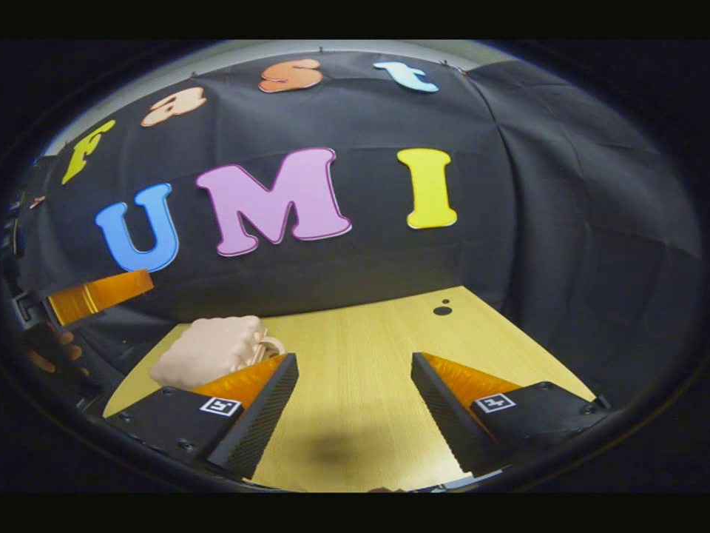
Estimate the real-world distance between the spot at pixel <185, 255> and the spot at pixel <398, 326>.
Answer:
roughly 663 mm
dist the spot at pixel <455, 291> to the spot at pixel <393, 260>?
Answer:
Just about 272 mm.
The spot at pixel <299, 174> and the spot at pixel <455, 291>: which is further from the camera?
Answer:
The spot at pixel <455, 291> sits farther back.
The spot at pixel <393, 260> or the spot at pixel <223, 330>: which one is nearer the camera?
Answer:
Looks like the spot at pixel <223, 330>.
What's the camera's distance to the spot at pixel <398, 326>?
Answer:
Around 584 mm.
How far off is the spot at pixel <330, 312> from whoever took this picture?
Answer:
Its depth is about 713 mm.
